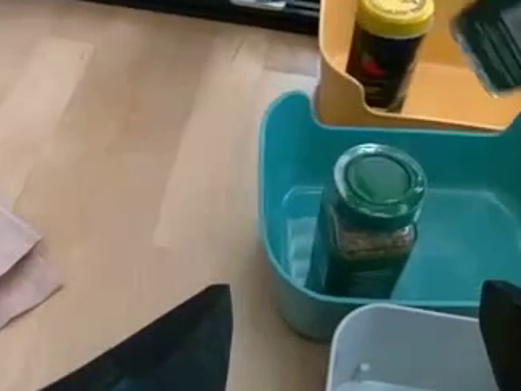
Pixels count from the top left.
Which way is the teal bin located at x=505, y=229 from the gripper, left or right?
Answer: right
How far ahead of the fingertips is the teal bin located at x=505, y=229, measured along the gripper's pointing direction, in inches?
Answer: 10
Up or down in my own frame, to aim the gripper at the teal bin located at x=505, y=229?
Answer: down
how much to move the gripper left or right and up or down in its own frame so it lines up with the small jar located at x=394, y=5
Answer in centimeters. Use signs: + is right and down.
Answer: 5, -7
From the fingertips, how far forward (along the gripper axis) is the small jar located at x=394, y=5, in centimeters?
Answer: 27
